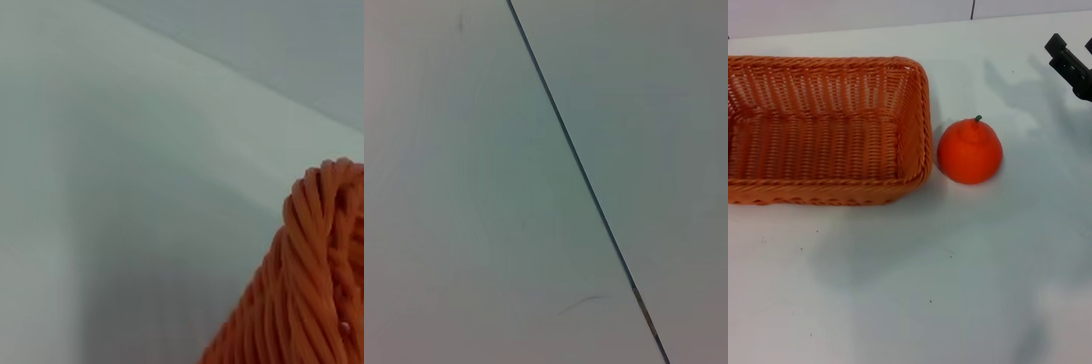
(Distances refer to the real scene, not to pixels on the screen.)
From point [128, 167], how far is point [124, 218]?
1.0 in.

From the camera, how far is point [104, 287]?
12.2 in.

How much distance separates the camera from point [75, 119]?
13.6 in.

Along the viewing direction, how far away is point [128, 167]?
13.8 in.

